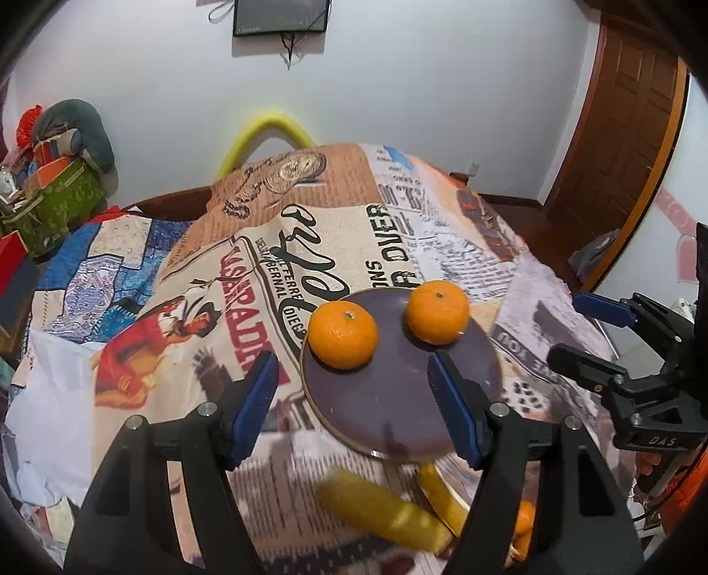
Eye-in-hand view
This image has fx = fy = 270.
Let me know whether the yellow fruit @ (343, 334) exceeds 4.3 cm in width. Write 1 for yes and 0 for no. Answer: 1
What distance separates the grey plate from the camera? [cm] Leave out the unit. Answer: 21.8
